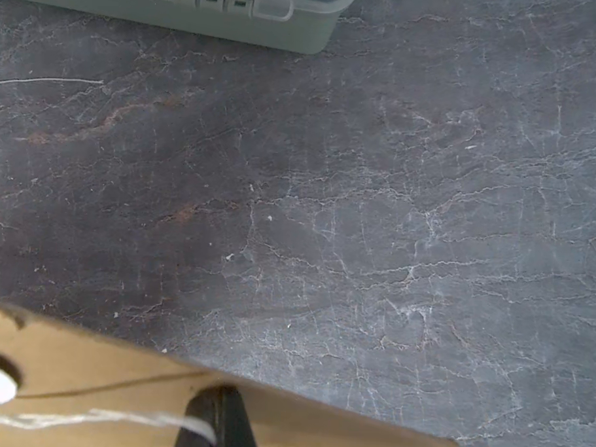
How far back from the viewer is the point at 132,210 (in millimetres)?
388

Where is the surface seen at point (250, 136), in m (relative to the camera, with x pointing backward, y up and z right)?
(-0.396, 0.075, -0.045)

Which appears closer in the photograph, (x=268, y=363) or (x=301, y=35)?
(x=301, y=35)

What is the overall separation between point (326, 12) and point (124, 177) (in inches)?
8.81

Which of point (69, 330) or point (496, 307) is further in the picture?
point (496, 307)

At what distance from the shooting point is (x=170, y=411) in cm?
9.9

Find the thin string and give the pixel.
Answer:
(70, 419)

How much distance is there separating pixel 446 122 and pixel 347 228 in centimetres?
12.1

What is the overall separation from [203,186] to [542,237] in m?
0.28

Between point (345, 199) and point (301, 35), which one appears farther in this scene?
point (345, 199)

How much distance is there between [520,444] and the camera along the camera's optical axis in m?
0.39

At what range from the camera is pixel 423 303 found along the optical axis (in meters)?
0.39

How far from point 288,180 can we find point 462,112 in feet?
0.51

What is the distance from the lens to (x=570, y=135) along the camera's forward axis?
406 mm

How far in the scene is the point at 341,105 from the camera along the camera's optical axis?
0.40 meters

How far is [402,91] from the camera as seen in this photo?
0.40 meters

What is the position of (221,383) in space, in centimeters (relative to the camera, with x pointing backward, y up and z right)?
(-9.4, -3.1, -1.7)

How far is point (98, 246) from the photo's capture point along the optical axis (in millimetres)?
384
